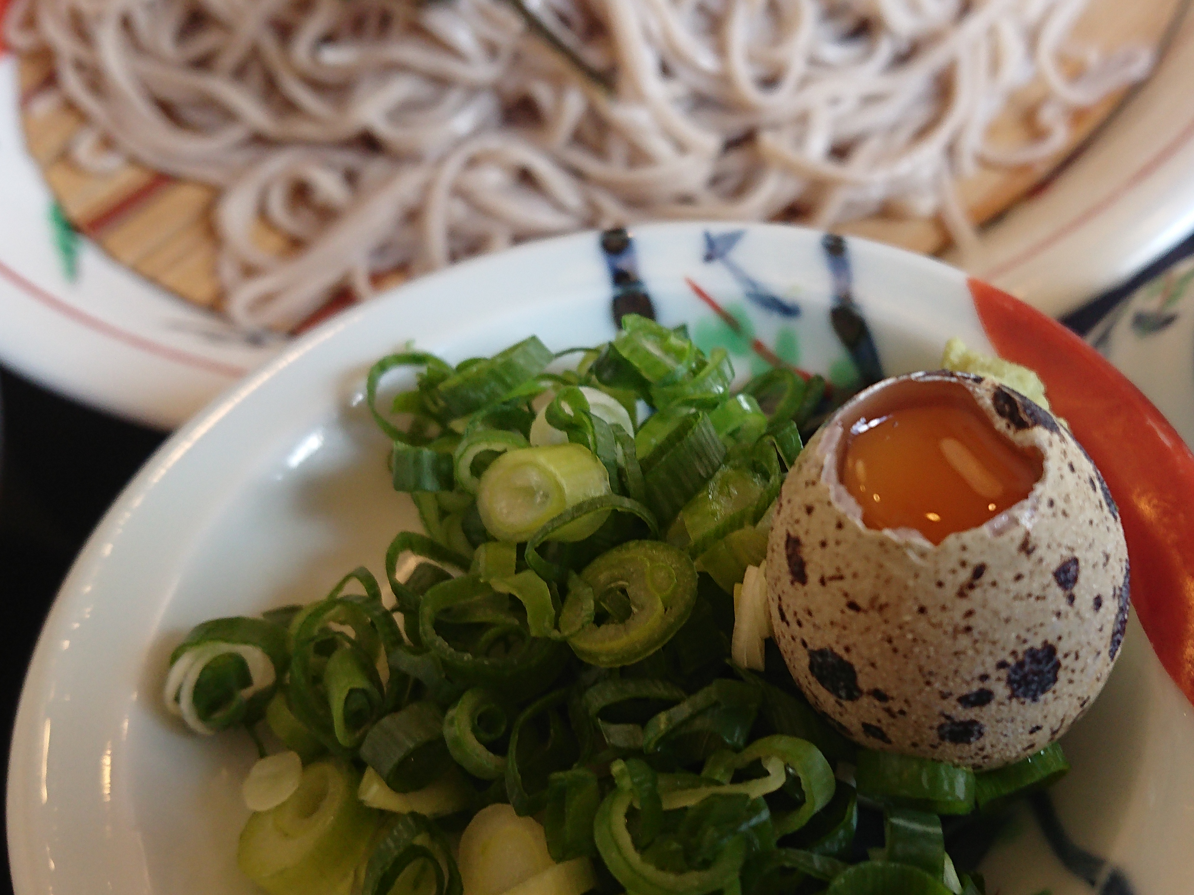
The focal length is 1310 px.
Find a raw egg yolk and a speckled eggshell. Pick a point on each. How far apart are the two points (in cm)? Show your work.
Raw egg yolk: pixel (933, 468), depth: about 9.0 cm
Speckled eggshell: pixel (953, 598), depth: about 8.5 cm
Offset across the image: about 0.8 cm
Depth offset = 9.0 - 8.5 = 0.5 cm
Distance = sqrt(offset across the image^2 + depth offset^2) = sqrt(0.8^2 + 0.5^2) = 0.9 cm
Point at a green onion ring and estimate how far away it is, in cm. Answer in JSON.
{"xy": [386, 881], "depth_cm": 10.0}
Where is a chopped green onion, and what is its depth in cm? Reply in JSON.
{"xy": [309, 840], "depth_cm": 10.2}
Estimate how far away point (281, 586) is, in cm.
11.7
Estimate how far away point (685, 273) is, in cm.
12.5
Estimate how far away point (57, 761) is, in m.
0.100
